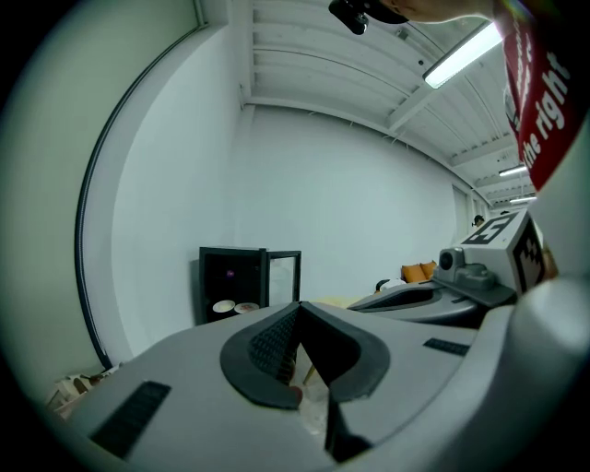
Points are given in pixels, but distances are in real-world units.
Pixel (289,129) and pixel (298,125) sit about 0.4 feet from each other.
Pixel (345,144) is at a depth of 5.1 feet.
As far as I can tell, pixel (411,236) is 5.4 feet from the camera.
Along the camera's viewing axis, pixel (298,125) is 4.8 feet out.
